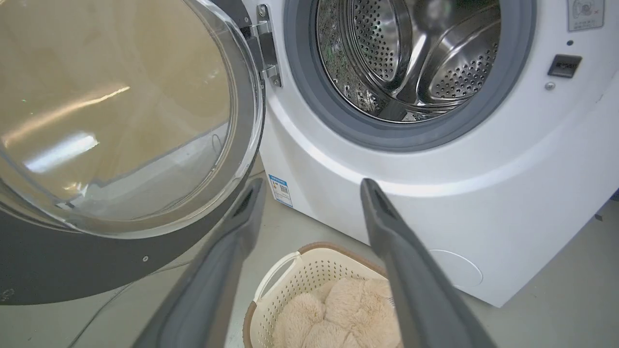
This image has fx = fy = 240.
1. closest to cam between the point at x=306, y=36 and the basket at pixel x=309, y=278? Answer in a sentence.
It looks like the point at x=306, y=36 is nearer.
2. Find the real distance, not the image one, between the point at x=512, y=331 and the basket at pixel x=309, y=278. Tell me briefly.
Around 41.8cm.
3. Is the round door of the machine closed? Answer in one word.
No
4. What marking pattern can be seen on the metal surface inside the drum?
The metal is dotted with many small round holes.
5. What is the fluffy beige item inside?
The laundry basket
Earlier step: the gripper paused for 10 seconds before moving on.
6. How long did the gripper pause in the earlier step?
The gripper paused for 10 seconds.
